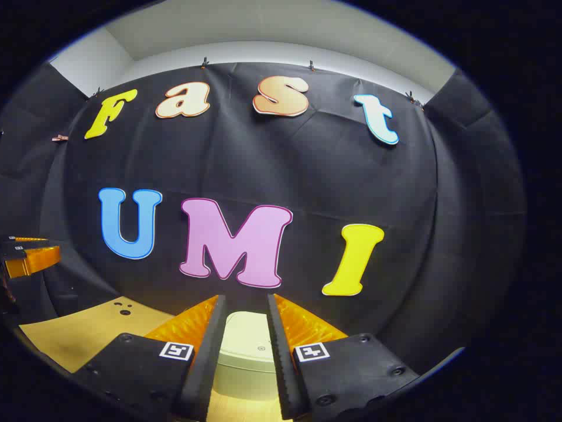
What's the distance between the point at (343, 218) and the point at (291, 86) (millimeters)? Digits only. 553
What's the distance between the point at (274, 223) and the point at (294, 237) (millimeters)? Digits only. 76
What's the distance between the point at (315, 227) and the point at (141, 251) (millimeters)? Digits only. 601
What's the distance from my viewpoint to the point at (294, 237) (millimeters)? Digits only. 553
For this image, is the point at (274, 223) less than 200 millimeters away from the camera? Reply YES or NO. NO
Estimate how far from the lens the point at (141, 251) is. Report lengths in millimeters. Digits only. 518
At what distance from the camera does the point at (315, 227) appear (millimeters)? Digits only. 554
